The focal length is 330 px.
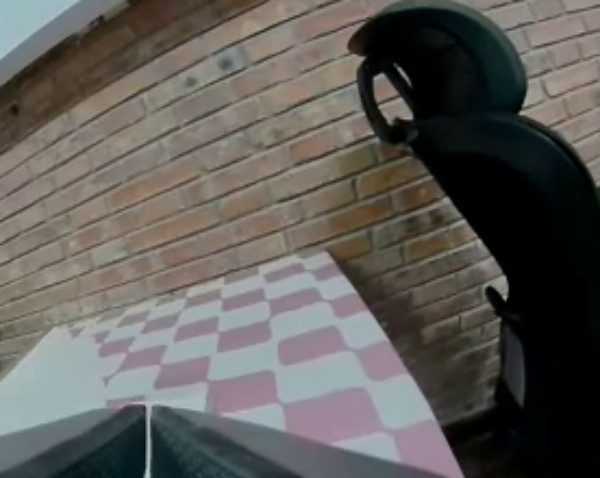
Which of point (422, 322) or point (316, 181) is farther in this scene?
point (422, 322)

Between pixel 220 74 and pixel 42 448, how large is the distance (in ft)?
2.437

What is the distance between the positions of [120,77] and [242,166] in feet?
1.153

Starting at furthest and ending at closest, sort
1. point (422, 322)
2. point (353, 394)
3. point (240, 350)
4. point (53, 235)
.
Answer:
point (422, 322)
point (53, 235)
point (240, 350)
point (353, 394)

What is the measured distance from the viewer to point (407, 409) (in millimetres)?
299

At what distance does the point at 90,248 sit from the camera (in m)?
0.711

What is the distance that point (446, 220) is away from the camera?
0.814 meters

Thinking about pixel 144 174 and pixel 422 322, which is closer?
pixel 144 174

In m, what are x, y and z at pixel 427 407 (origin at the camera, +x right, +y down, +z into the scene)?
(0.121, 0.143, 0.295)

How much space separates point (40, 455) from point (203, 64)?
0.756 meters

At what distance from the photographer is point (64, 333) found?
68.2cm

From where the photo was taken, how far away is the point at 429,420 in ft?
0.918

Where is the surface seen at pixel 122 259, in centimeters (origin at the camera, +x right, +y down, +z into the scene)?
(-42.7, 5.3, 73.0)

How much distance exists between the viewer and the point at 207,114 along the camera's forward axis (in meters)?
0.682

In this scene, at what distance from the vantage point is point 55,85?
601 millimetres

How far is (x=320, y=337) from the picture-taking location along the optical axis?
44.4cm

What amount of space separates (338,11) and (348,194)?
391 millimetres

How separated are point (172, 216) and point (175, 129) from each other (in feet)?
0.660

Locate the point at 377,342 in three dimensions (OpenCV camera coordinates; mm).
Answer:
(94, 118, 406)

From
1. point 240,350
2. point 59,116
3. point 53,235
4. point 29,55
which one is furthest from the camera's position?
point 53,235

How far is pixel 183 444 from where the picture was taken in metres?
0.080

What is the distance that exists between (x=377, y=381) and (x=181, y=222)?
551mm

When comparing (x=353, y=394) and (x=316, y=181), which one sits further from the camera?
(x=316, y=181)
